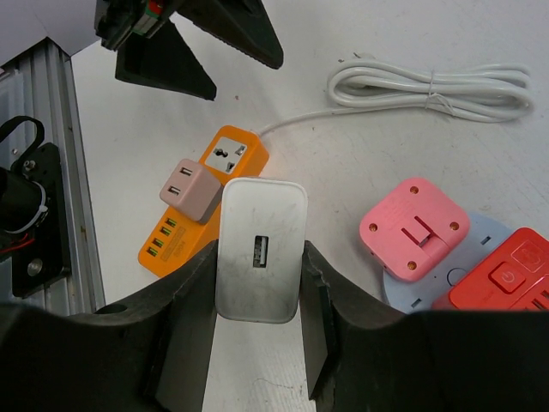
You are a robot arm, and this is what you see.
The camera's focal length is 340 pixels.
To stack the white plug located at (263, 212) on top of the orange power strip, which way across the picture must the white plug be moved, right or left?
left
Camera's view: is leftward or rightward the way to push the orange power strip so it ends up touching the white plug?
rightward
